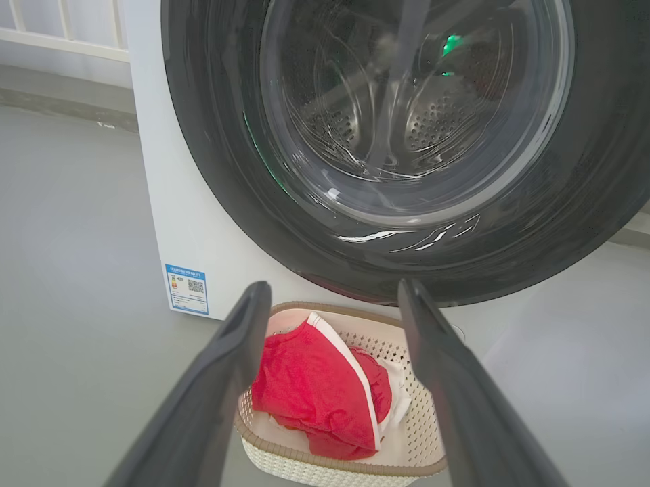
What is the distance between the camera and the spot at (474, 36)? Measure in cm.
32.5
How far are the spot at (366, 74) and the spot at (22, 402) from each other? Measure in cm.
66.0
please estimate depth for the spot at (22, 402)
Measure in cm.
47.3
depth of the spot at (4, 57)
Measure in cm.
121.7
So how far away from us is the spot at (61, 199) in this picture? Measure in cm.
85.8
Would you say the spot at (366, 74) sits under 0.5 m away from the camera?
yes
